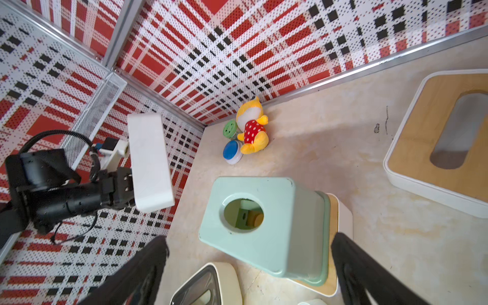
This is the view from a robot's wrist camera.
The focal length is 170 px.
> Whats the length of the plush toy
Tell me briefly.
Around 16.5 centimetres long.
> hey which is further back, the blue disc or the bamboo-lidded box
Tell me briefly.
The blue disc, by depth.
> What's the depth of the plush toy in this frame? Tell me briefly.
Roughly 55.8 centimetres.
